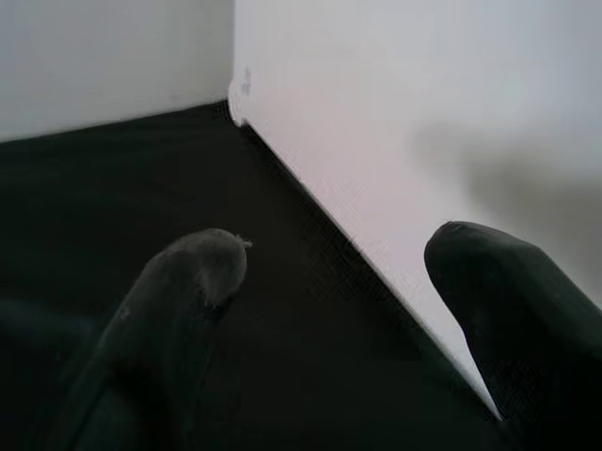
The point at (249, 149) appears at a camera distance of 48.3 cm.
The point at (505, 326) lies at roughly 6.9 cm from the camera.
As far as I can tell, the point at (347, 286) is 29.6 cm from the camera.
The distance between the lens and the point at (179, 328) is 6.3 cm.
distance from the point at (179, 328) to the point at (505, 326) is roughly 5.8 cm
From the camera, the point at (451, 237) is more distant than the point at (118, 318) by 2.8 cm.
The photo places the point at (203, 322) at a depth of 7.4 cm.
